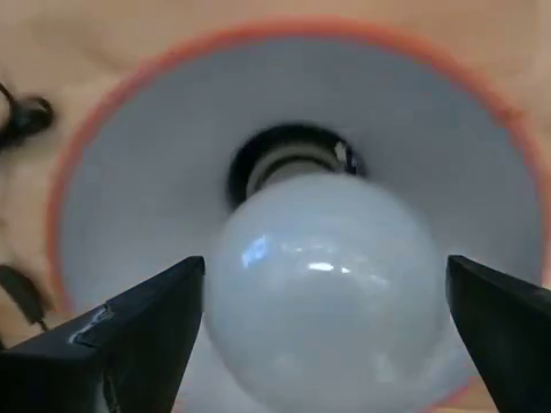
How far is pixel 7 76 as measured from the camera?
0.874 ft

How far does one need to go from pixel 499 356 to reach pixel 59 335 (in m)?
0.088

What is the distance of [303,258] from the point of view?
9.8 centimetres

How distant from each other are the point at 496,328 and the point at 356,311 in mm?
32

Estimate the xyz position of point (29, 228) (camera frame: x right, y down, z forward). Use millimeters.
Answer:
(-214, 19, 329)

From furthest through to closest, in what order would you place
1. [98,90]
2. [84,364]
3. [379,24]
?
[98,90] → [379,24] → [84,364]

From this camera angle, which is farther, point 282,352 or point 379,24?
point 379,24

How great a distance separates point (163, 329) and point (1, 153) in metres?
0.300

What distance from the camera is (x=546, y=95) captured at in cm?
16.5

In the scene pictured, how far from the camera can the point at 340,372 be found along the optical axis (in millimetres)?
97

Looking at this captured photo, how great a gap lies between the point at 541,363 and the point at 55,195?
12.82 inches

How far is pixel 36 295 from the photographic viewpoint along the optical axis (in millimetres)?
357

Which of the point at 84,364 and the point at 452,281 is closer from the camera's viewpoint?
the point at 84,364

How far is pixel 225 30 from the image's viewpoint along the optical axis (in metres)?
0.202

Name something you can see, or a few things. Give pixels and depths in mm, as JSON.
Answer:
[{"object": "white lightbulb", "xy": [318, 270], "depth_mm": 97}]

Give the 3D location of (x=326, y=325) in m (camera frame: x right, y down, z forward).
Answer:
(0.013, 0.031, 0.096)

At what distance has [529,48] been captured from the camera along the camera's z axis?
16.0 cm

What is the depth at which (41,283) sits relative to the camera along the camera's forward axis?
1.168 ft
